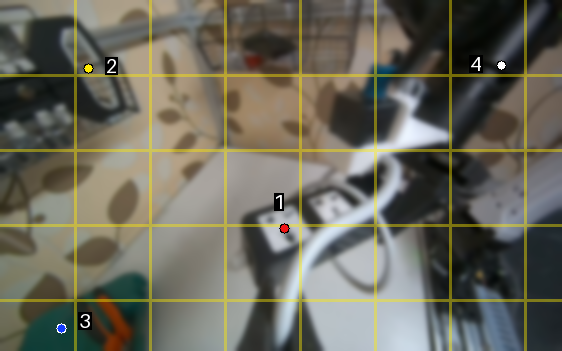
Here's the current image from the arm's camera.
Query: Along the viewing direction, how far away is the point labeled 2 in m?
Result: 0.295 metres
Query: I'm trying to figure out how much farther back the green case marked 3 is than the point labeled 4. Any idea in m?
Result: 0.212 metres
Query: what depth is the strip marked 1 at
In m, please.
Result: 0.157 metres
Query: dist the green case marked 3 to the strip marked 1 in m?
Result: 0.495 metres
